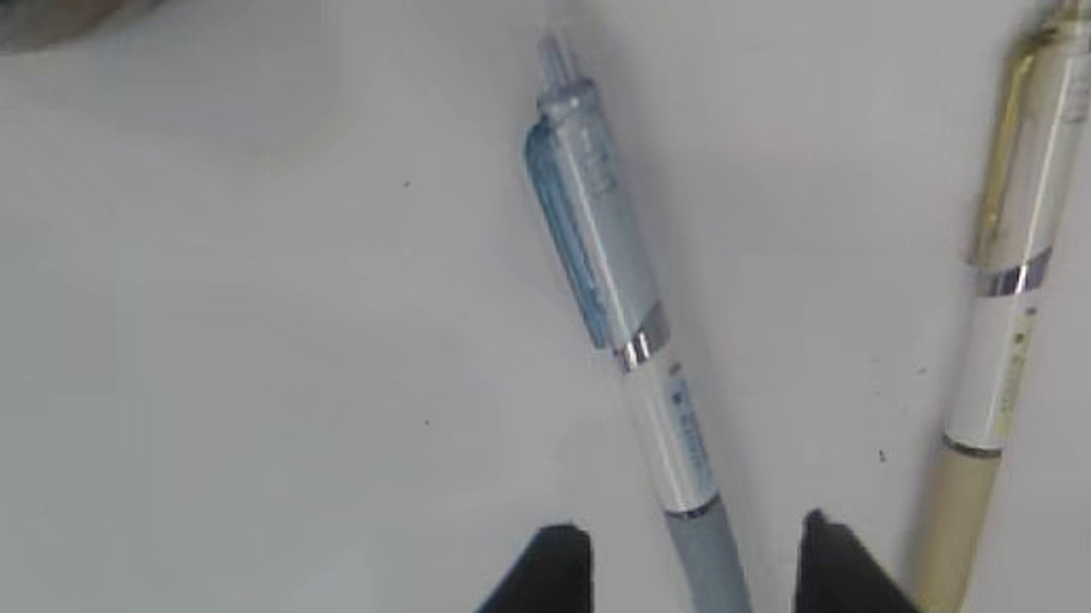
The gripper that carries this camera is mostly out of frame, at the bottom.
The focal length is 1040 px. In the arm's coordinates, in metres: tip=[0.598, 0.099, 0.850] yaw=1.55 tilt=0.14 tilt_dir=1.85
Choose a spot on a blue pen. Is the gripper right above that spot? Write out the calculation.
Blue pen: at (637, 364)
Going straight down, the gripper lands at: (637, 356)
Gap right in the picture ≈ 0.000 m
Gap up in the picture ≈ -0.002 m
Picture right, in the arm's axes = (cos(yaw), sin(yaw)) = (cos(1.55), sin(1.55)) = (0.021, 1.000)
Picture up, in the arm's axes = (-sin(yaw), cos(yaw)) = (-1.000, 0.021)
Move = gap right × picture right + gap up × picture up = 0.000 × (0.021, 1.000) + (-0.002) × (-1.000, 0.021) = (0.002, 0.000) m
Goal = tip + move = (0.598, 0.099) + (0.002, 0.000) = (0.600, 0.099) m
Length of the move = √(0.002² + 0.000²) = 0.002 m
Lined up (within 0.02 m)? 0.002 < 0.02, so yes
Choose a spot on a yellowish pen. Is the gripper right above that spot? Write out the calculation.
Yellowish pen: at (1013, 307)
Going straight down, the gripper lands at: (637, 356)
Gap right in the picture ≈ 0.072 m
Gap up in the picture ≈ 0.008 m
Picture right, in the arm's axes = (cos(yaw), sin(yaw)) = (cos(1.55), sin(1.55)) = (0.021, 1.000)
Picture up, in the arm's axes = (-sin(yaw), cos(yaw)) = (-1.000, 0.021)
Move = gap right × picture right + gap up × picture up = 0.072 × (0.021, 1.000) + 0.008 × (-1.000, 0.021) = (-0.006, 0.072) m
Goal = tip + move = (0.598, 0.099) + (-0.006, 0.072) = (0.592, 0.171) m
Length of the move = √((-0.006)² + 0.072²) = 0.072 m
Lined up (within 0.02 m)? 0.072 ≥ 0.02, so no
